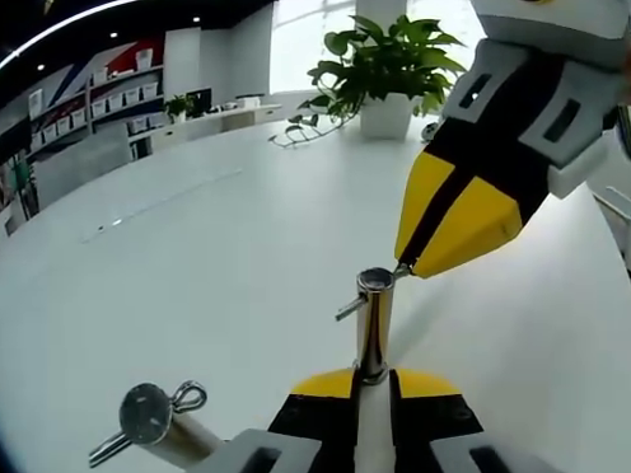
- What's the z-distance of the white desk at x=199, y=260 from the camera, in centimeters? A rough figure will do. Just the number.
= 22
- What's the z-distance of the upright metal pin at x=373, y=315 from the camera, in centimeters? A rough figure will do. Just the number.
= 9
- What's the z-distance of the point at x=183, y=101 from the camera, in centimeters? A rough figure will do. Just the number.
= 247
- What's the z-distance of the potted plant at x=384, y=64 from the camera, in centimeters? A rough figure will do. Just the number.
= 53
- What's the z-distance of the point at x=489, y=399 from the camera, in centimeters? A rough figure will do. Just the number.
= 10
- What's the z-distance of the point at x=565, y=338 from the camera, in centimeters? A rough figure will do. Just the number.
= 11
